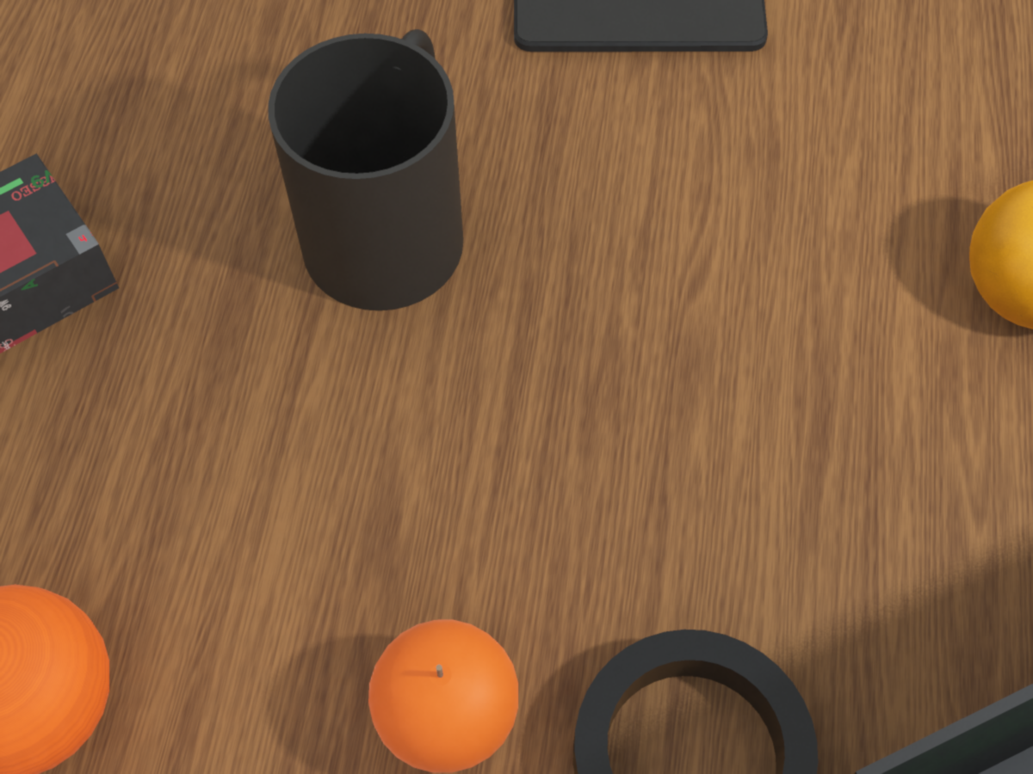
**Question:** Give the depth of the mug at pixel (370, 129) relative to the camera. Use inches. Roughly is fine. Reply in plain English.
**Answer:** 29 inches or so.

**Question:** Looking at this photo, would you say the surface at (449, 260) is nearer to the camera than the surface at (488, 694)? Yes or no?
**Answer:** no

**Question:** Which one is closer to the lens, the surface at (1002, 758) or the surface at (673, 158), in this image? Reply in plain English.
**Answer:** The surface at (1002, 758), by the look of it.

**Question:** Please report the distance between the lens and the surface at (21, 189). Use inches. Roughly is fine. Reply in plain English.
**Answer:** The camera is 29 inches from the surface at (21, 189).

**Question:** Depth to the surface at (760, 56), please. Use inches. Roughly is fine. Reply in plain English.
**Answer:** Its depth is about 32 inches.

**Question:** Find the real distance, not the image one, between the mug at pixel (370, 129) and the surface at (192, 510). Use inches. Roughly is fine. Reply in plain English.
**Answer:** About 9 inches.

